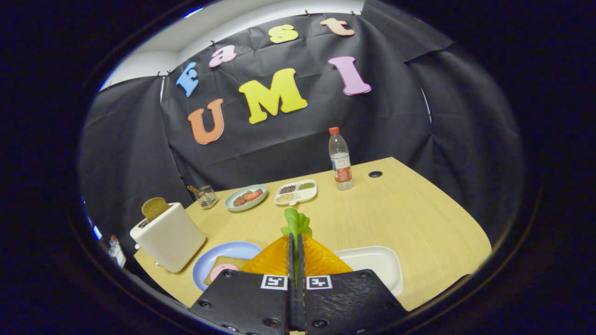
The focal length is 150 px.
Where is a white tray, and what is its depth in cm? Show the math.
Pixel: (303, 194)
Edge pixels: (274, 198), (317, 188)
Apparent size = √((317 − 274)² + (198 − 188)²) = 44 px
Physical size ≈ 17.1 cm
Depth = focal length × physical size ÷ apparent size = 150 × 17.1 ÷ 44 = 58.3 cm
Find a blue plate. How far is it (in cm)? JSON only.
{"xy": [239, 249], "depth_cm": 29.4}
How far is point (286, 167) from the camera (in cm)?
87.8
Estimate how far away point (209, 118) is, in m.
0.82
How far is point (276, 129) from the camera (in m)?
0.81
